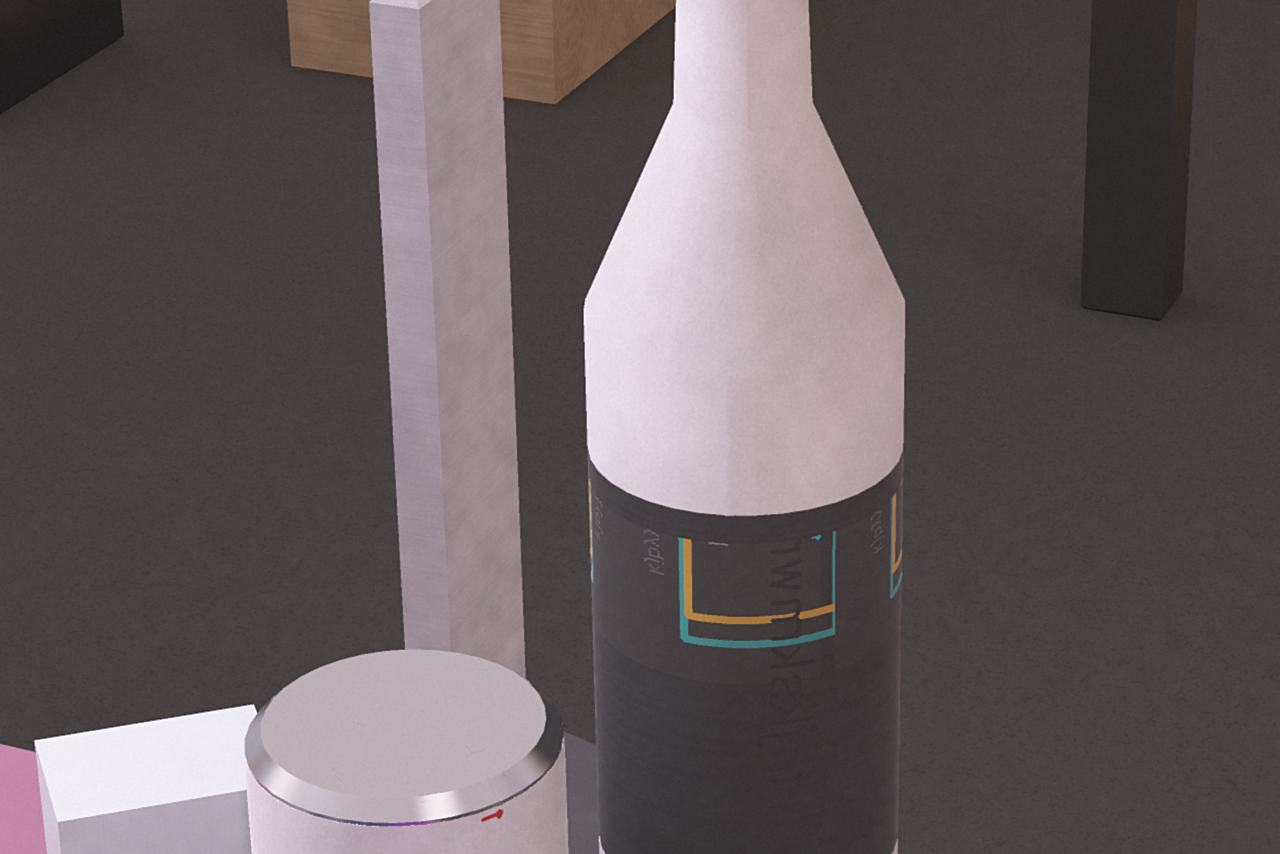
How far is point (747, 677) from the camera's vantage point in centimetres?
86.3

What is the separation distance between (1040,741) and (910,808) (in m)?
0.134

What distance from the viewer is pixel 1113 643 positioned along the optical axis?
279.6 centimetres

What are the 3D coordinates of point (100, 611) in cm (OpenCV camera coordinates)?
(-42.5, 14.5, 287.2)

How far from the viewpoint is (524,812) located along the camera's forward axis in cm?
82.4

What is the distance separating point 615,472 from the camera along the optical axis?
0.857 meters

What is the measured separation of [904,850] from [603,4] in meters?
1.554

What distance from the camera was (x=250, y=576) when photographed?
2.918 meters

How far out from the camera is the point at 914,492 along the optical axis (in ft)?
9.927

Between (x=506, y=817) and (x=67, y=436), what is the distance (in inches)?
93.56

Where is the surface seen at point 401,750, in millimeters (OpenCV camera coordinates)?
(-54, 74, 830)

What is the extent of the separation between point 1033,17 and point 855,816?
3211mm

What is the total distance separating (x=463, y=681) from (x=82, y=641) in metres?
2.014

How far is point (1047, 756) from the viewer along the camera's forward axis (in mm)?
2652

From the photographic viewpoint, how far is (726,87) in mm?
821

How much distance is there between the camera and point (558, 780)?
0.838m

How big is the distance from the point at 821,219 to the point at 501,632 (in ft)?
4.678

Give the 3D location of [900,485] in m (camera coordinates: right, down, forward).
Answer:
(0.062, 0.014, 0.872)
